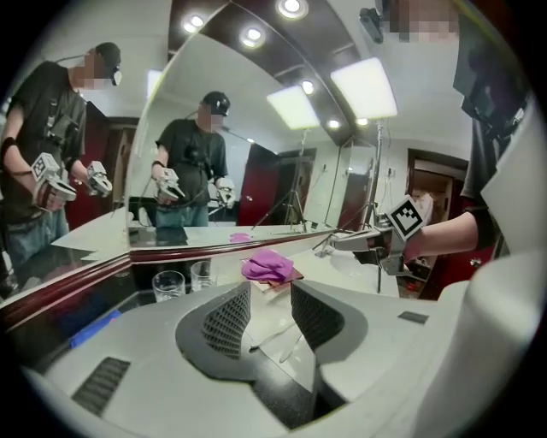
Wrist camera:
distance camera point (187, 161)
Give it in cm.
75.1 cm

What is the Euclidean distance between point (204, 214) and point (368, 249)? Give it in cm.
104.0 cm

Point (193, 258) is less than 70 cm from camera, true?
Yes

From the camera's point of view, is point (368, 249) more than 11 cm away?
Yes

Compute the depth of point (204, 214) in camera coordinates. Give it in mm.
966 mm

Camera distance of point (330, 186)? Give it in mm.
1549 mm

